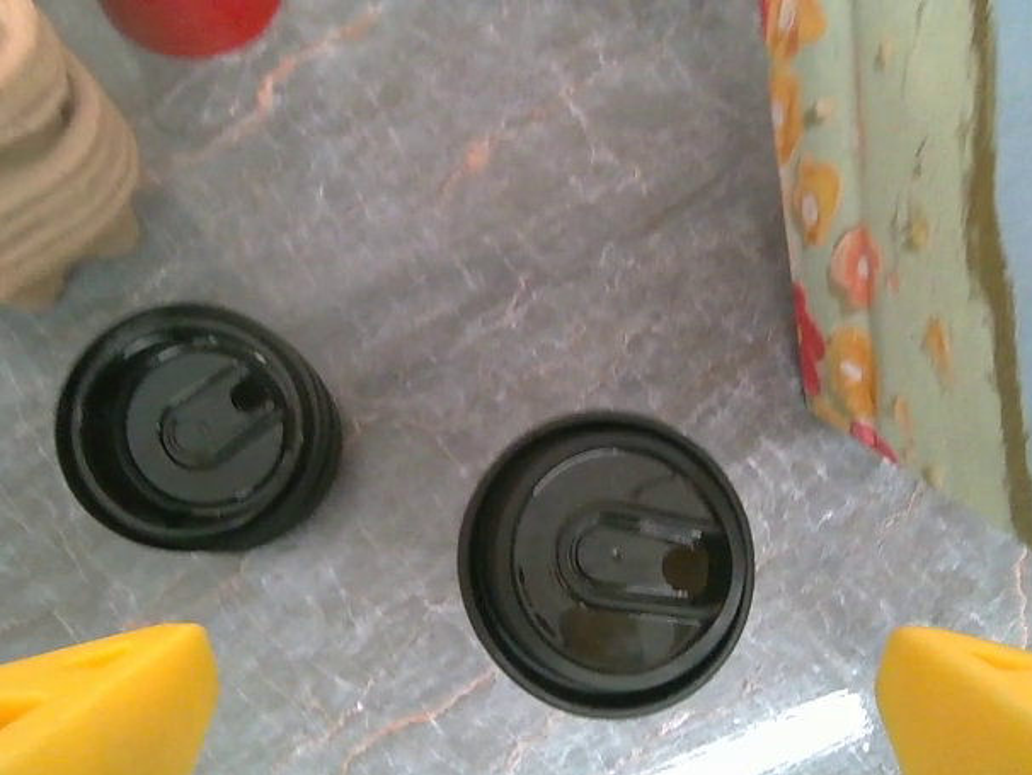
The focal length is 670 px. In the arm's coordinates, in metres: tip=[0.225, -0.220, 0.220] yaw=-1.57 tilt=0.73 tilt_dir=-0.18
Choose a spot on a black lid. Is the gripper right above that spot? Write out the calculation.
Black lid: at (607, 544)
Going straight down, the gripper lands at: (493, 627)
Gap right in the image ≈ 0.031 m
Gap up in the image ≈ 0.022 m
Image right, in the arm's axes = (cos(yaw), sin(yaw)) = (cos(-1.57), sin(-1.57)) = (0.001, -1.000)
Image up, in the arm's axes = (-sin(yaw), cos(yaw)) = (1.000, 0.001)
Move = gap right × image right + gap up × image up = 0.031 × (0.001, -1.000) + 0.022 × (1.000, 0.001) = (0.022, -0.031) m
Goal = tip + move = (0.225, -0.220) + (0.022, -0.031) = (0.247, -0.251) m
Length of the move = √(0.022² + (-0.031)²) = 0.038 m
Lined up (within 0.02 m)? 0.038 ≥ 0.02, so no
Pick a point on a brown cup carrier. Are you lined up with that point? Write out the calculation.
Brown cup carrier: at (70, 157)
Going straight down, the gripper lands at: (493, 627)
Gap right in the image ≈ -0.148 m
Gap up in the image ≈ 0.155 m
Image right, in the arm's axes = (cos(yaw), sin(yaw)) = (cos(-1.57), sin(-1.57)) = (0.001, -1.000)
Image up, in the arm's axes = (-sin(yaw), cos(yaw)) = (1.000, 0.001)
Move = gap right × image right + gap up × image up = -0.148 × (0.001, -1.000) + 0.155 × (1.000, 0.001) = (0.155, 0.148) m
Goal = tip + move = (0.225, -0.220) + (0.155, 0.148) = (0.380, -0.072) m
Length of the move = √(0.155² + 0.148²) = 0.214 m
Lined up (within 0.02 m)? 0.214 ≥ 0.02, so no
